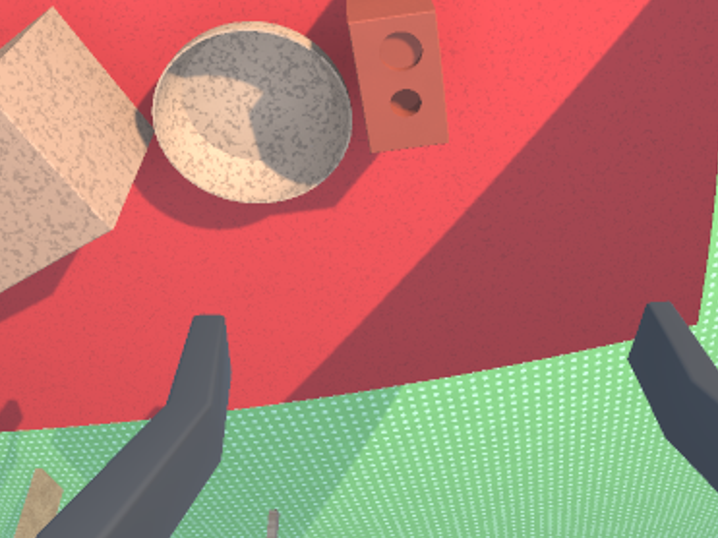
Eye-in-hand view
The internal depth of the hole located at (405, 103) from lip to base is 0.7 cm.
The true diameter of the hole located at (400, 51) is 1.8 cm.
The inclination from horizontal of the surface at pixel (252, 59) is 0 deg.
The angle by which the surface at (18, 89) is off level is 90 deg.
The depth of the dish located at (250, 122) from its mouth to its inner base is 2.5 cm.
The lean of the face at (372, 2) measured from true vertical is 0 deg.
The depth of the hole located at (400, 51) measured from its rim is 0.3 cm.
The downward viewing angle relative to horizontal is 48 deg.
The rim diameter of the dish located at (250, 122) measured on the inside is 9.4 cm.
